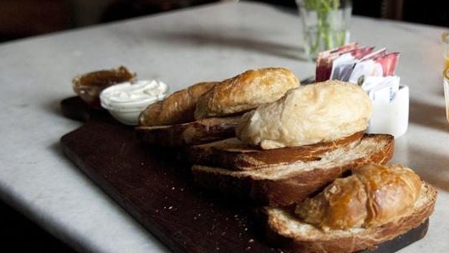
For this image, determine the depth of the toasted bread slice at pixel (x=295, y=174). Tell me briefly.
Answer: Estimated at 20.4 inches.
How far away from the viewer does the croissant at pixel (x=363, y=199) sit? Answer in a sentence.
Answer: Its depth is about 19.2 inches.
Estimate depth: the glass vase at pixel (x=324, y=15). Tell me briefly.
Answer: Roughly 35.0 inches from the viewpoint.
Checking: how far is the sugar packet holder at pixel (x=371, y=81) from my camera right now? Answer in a sentence.
Answer: It's about 24.9 inches away.
Compute the depth of the surface at (x=304, y=142) in camera coordinates. Tell me briefly.
Answer: 21.0 inches or so.
